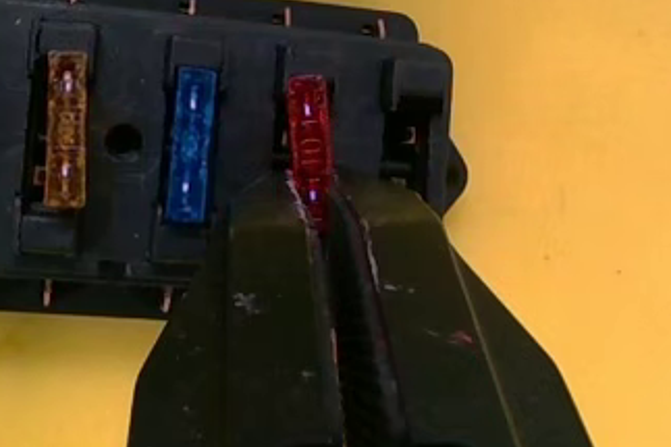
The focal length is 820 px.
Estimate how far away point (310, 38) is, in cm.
11.5
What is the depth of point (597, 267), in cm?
14.4
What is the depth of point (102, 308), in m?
0.12
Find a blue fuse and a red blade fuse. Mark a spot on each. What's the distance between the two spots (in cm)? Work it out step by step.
Blue fuse: at (194, 86), depth: about 11.0 cm
Red blade fuse: at (306, 90), depth: about 10.8 cm
Difference in the image plane: about 1.5 cm
Depth difference = 11.0 - 10.8 = 0.2 cm
Distance = sqrt(difference in the image plane^2 + depth difference^2) = sqrt(1.5^2 + 0.2^2) = 1.5 cm
